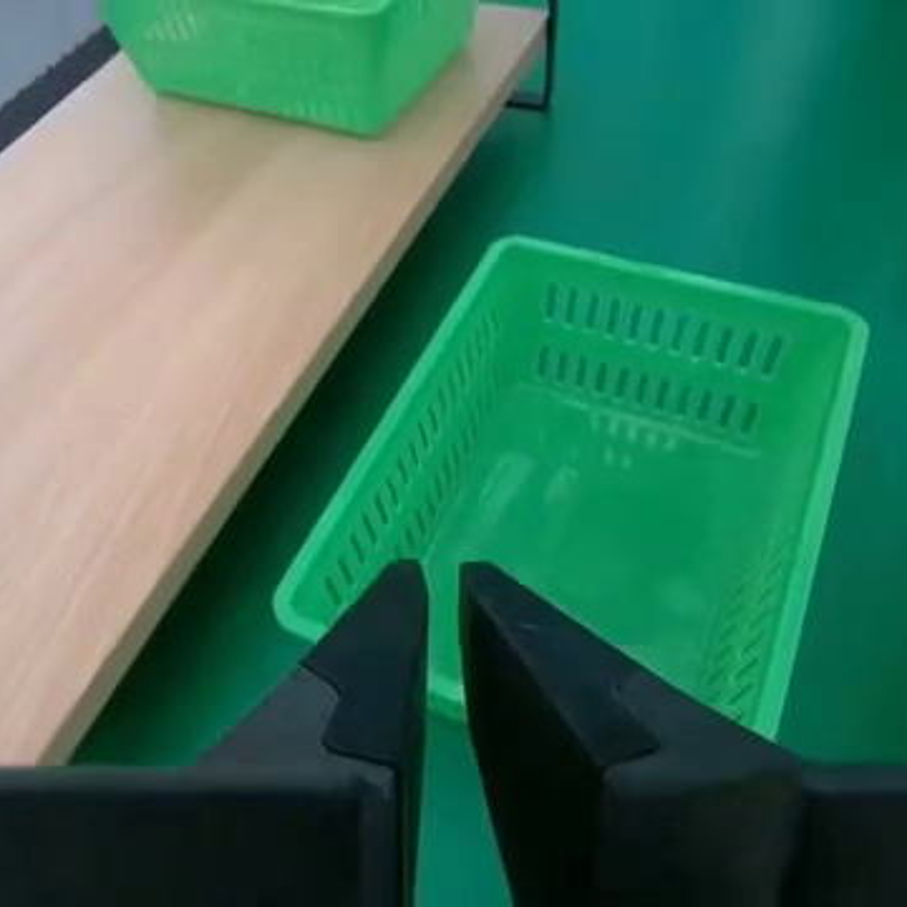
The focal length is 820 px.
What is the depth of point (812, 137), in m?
0.379
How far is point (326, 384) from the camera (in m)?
0.324
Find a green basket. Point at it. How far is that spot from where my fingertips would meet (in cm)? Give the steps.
Where the fingertips would meet: pixel (439, 604), depth ≈ 11.0 cm
Green basket: pixel (613, 479), depth ≈ 27.9 cm
Forward = object depth − fingertip depth = 27.9 − 11.0 = 16.9 cm
Right of the fingertips ≈ 7.5 cm
Down from the fingertips ≈ -1.3 cm
Distance = √(forward² + right² + down²) = √(16.9² + 7.5² + (-1.3)²) = 18.5 cm
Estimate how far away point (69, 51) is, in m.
2.544
